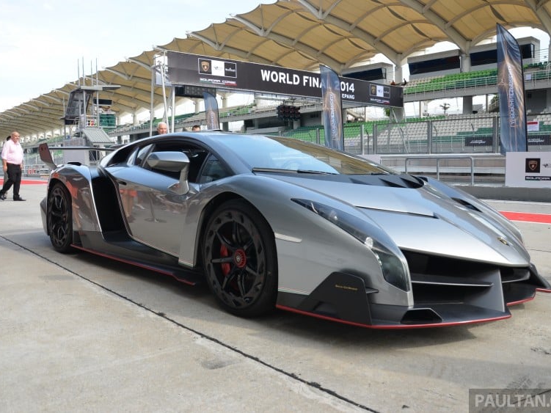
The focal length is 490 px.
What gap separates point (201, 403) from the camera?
186 centimetres

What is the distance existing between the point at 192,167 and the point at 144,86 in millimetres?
62615

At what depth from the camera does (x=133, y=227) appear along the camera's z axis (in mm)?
3720

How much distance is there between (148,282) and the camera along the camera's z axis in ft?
12.0

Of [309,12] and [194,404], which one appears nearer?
[194,404]

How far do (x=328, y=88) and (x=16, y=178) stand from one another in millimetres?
13407

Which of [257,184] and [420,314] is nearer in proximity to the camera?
[420,314]

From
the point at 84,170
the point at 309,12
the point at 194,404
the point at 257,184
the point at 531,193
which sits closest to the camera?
the point at 194,404

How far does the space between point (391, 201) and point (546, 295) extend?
1496mm

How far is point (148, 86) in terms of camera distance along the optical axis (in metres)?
60.9

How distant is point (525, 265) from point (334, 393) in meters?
1.40

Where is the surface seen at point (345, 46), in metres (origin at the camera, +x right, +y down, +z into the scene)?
(6.45, -14.64, 44.74)

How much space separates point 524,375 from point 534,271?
936 millimetres

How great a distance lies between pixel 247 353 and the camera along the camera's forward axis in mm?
2313

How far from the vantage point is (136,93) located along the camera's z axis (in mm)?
66003

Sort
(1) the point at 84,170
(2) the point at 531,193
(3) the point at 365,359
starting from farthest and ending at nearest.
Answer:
(2) the point at 531,193, (1) the point at 84,170, (3) the point at 365,359

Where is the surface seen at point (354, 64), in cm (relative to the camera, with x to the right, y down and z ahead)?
(788, -1408, 4860)

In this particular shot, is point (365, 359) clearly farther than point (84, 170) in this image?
No

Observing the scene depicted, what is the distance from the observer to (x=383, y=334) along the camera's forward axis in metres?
2.56

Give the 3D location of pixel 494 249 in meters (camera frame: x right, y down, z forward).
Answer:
(1.14, 0.22, 2.54)

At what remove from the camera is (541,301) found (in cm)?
316

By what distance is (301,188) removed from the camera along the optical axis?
2.67m

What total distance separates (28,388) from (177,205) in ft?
4.93
